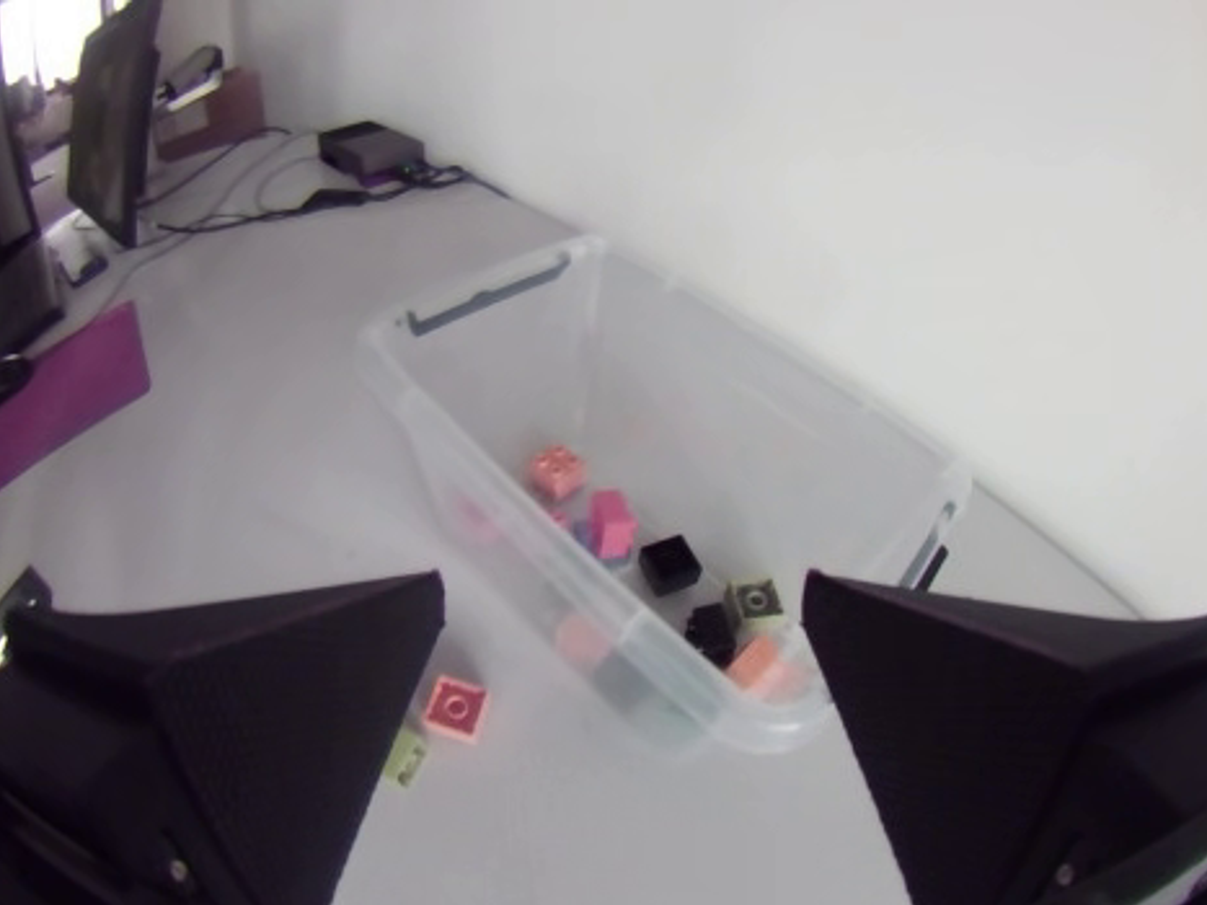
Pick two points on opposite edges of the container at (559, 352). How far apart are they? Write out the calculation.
Actual span ≈ 22.2 cm
Edges: (533, 623), (732, 315)
Span in the image = √((732 - 533)² + (623 - 315)²) = 367 px
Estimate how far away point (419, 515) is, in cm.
41.7
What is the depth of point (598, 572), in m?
0.201
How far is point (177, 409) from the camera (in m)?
0.457
